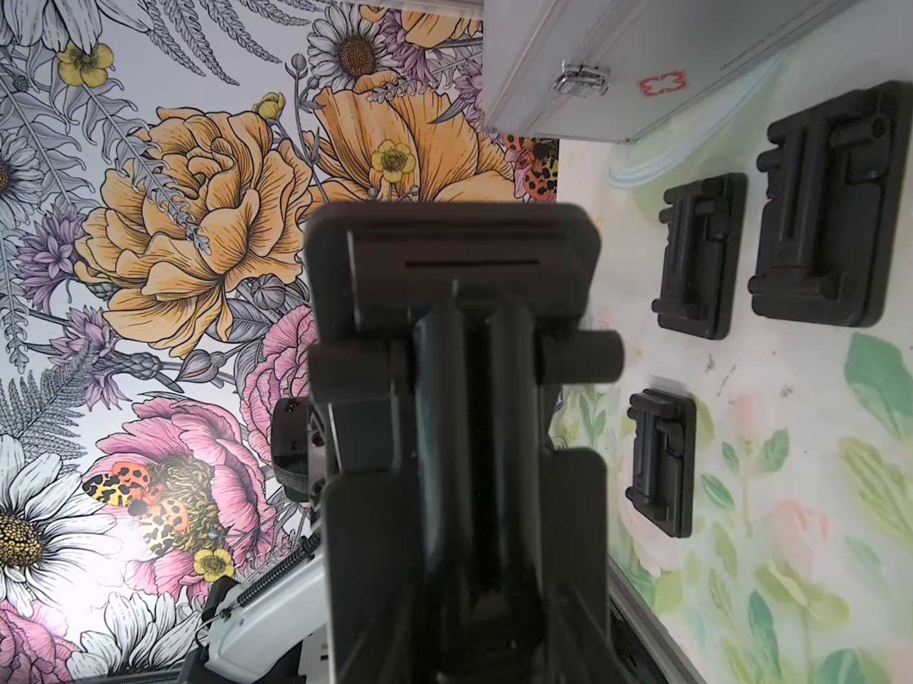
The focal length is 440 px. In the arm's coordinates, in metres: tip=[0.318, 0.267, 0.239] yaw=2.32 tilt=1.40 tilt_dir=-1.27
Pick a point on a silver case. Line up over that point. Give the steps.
Silver case: at (676, 25)
Going straight down, the gripper lands: right of the image
Error right in the image ~ -0.149 m
Error up in the image ~ 0.229 m
Image right, in the arm's axes = (cos(yaw), sin(yaw)) = (cos(2.32), sin(2.32)) = (-0.681, 0.732)
Image up, in the arm's axes = (-sin(yaw), cos(yaw)) = (-0.732, -0.681)
Move = error right * image right + error up * image up = -0.149 * (-0.681, 0.732) + 0.229 * (-0.732, -0.681) = (-0.066, -0.265) m
Target = tip + move = (0.318, 0.267) + (-0.066, -0.265) = (0.252, 0.002) m
Length of the move = sqrt((-0.066)**2 + (-0.265)**2) = 0.273 m
Already lined up (within 0.02 m)? 0.273 >= 0.02, so no
